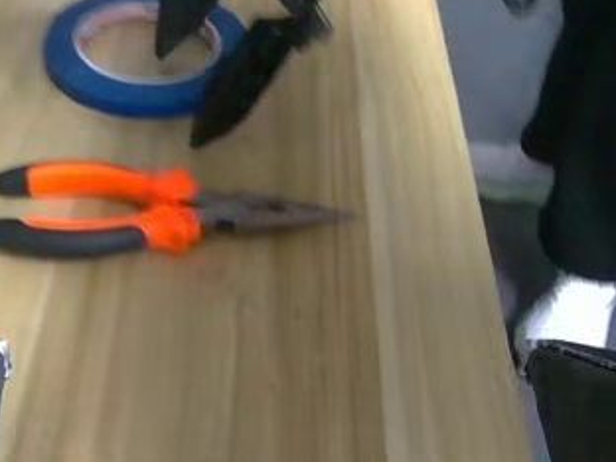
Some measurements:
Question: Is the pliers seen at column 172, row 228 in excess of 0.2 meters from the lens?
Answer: yes

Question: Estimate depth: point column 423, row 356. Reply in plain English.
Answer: I'd estimate 0.319 meters.

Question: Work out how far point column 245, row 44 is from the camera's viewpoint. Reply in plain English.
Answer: Point column 245, row 44 sits about 0.383 meters away.

